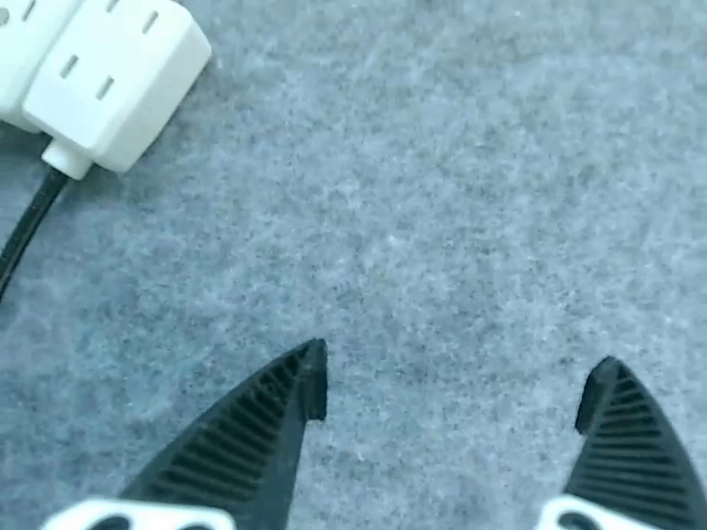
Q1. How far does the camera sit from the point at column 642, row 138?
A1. 14.4 centimetres.

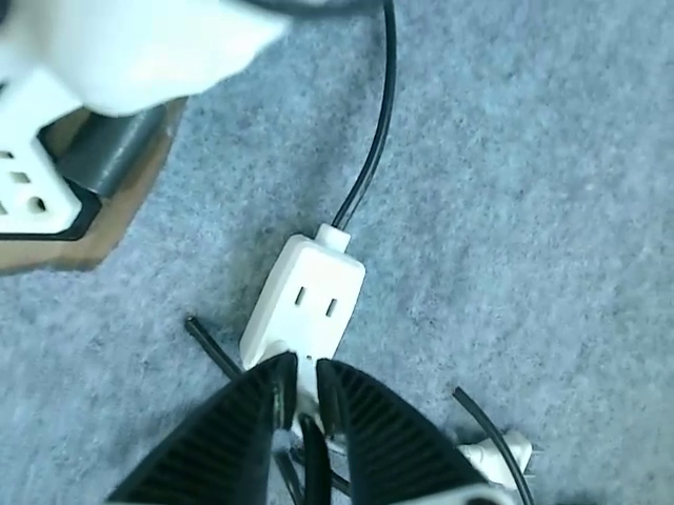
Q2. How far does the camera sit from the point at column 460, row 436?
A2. 20.2 centimetres.

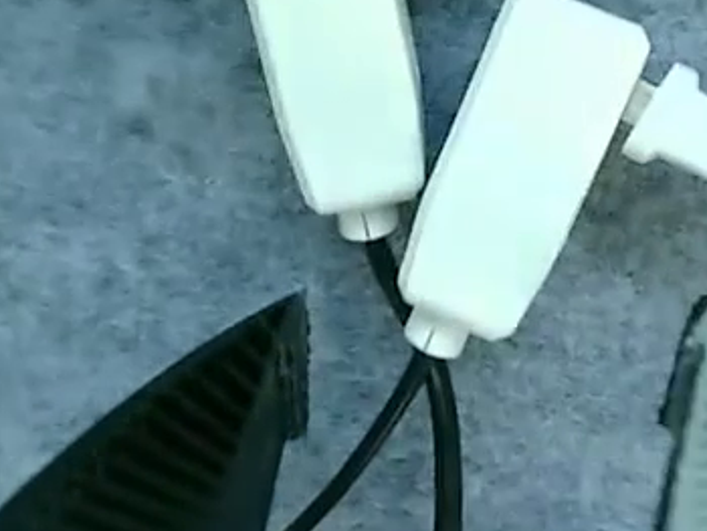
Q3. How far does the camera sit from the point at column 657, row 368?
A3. 17.1 centimetres.

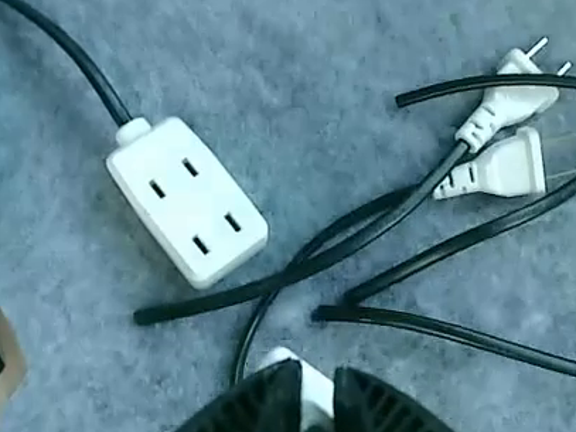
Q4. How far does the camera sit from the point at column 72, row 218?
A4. 21.8 centimetres.

